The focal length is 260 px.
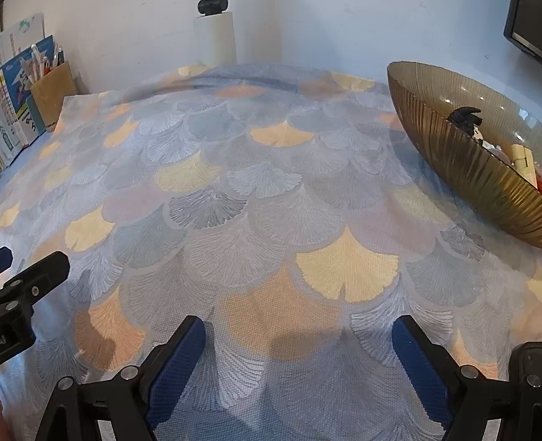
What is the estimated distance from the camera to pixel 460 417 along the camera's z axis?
3.6cm

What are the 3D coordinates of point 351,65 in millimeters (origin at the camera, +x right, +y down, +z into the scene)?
(108, -227, 309)

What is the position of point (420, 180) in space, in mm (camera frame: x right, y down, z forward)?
(119, -35, 180)

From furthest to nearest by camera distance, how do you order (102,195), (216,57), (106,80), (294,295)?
1. (106,80)
2. (216,57)
3. (102,195)
4. (294,295)

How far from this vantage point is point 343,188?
0.174m

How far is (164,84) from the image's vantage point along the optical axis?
27.7cm

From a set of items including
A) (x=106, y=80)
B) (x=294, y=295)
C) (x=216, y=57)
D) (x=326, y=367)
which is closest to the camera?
(x=326, y=367)

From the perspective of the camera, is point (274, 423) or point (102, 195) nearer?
point (274, 423)

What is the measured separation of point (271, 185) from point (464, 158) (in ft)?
0.413

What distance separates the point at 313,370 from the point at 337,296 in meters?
0.040

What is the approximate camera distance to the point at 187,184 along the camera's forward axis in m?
0.185

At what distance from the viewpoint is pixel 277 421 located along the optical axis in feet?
0.273

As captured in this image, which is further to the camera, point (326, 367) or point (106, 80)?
point (106, 80)

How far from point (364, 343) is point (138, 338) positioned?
114 millimetres

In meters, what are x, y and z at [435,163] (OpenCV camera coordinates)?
(0.108, -0.041, 0.143)

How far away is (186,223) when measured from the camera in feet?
0.523

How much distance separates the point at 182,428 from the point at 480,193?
0.202m

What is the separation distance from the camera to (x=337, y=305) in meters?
0.118

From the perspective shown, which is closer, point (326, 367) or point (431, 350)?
point (431, 350)

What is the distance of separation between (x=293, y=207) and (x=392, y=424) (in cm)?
13.5

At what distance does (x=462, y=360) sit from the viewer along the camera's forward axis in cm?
8.7

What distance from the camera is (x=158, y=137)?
22.3 cm

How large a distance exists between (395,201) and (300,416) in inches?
5.75
